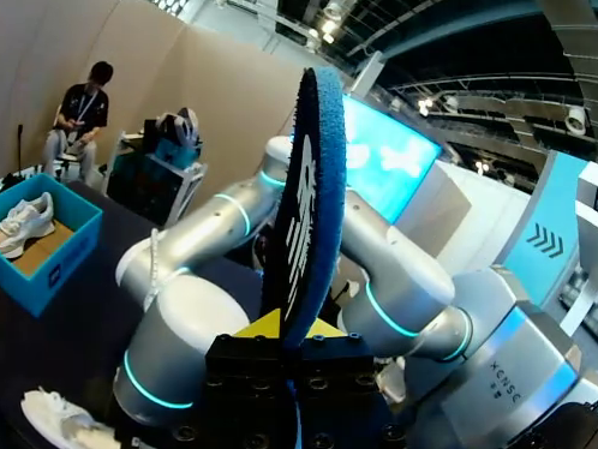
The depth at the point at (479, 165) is 5.98 m.
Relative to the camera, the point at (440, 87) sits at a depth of 5.01 m.
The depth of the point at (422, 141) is 1.43 m.
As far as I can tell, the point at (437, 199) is 2.30 m from the camera.
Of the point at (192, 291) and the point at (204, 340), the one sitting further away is the point at (192, 291).
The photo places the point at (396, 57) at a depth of 4.64 m.
